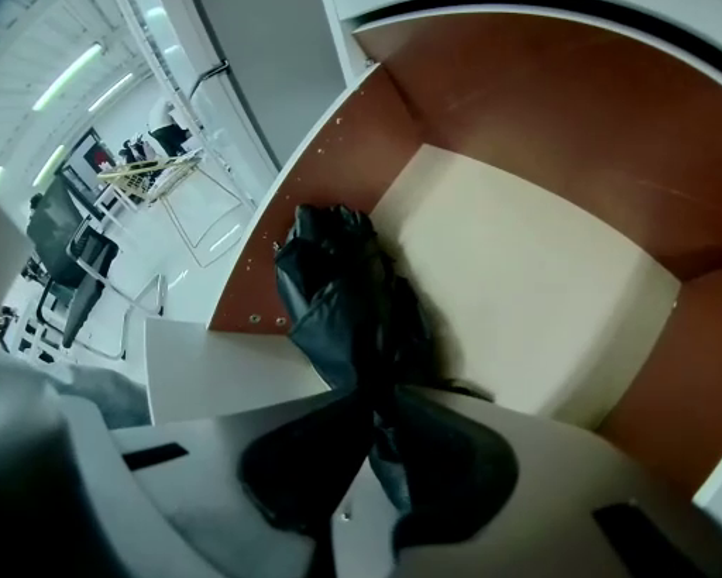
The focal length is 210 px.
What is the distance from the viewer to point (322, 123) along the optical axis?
0.432 ft

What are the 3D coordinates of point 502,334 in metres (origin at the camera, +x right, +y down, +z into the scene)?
(0.099, 0.034, 0.130)

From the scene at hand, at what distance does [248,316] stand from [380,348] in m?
0.138

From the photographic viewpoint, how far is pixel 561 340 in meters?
0.106

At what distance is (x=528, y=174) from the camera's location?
125mm

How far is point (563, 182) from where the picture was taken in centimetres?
10.4

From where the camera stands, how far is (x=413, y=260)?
0.578 ft

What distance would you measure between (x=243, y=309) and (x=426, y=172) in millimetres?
215

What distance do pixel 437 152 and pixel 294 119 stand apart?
0.377 metres

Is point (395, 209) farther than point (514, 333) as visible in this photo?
Yes

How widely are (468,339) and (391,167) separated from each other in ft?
0.552

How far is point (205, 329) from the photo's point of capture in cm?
17.4

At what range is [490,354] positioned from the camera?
133 mm

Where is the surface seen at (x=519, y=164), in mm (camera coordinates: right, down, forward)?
(122, -98, 123)

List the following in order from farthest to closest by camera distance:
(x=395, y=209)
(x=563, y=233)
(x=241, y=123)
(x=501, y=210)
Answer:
(x=241, y=123) > (x=395, y=209) > (x=501, y=210) > (x=563, y=233)

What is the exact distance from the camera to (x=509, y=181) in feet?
0.456

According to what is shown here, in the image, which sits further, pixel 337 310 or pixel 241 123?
pixel 241 123

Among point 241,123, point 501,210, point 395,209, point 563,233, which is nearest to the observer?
point 563,233

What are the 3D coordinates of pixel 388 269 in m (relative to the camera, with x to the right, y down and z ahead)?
(0.019, -0.013, 0.150)

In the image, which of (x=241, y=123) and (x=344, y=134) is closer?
(x=344, y=134)

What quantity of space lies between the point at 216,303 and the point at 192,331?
0.111 ft

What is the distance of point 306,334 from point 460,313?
0.361ft

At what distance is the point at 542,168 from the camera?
4.32 inches
